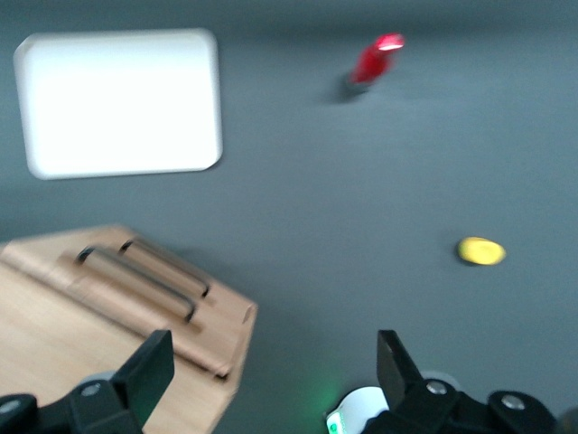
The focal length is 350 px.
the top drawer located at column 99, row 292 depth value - 36 cm
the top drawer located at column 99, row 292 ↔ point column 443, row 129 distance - 68 cm
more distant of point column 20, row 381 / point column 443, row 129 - point column 443, row 129
